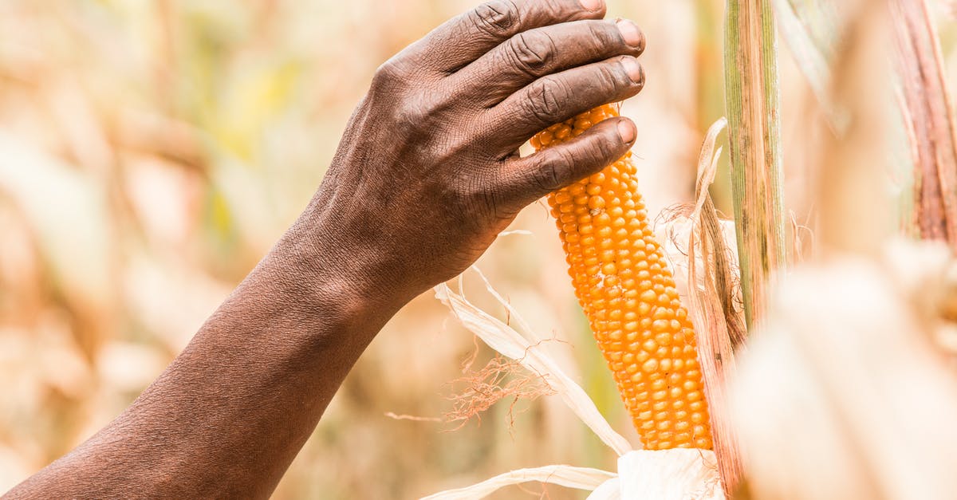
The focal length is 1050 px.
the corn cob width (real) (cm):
4.1
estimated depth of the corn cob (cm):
47.1
